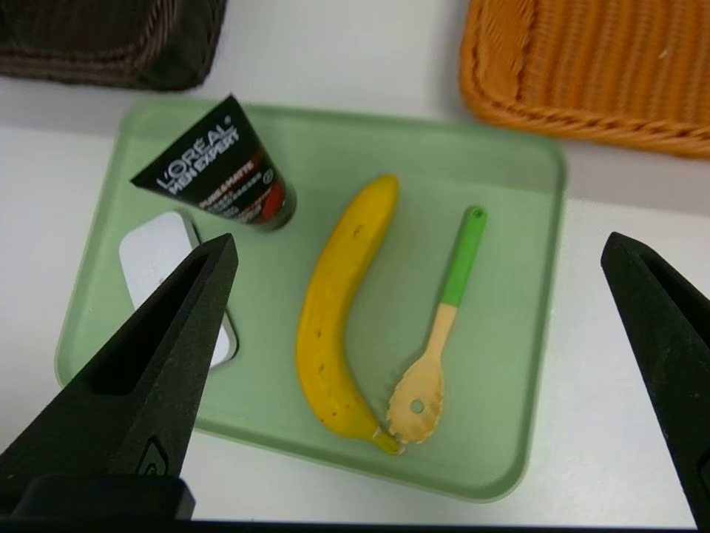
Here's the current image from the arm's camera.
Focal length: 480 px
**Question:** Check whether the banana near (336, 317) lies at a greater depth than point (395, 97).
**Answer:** No.

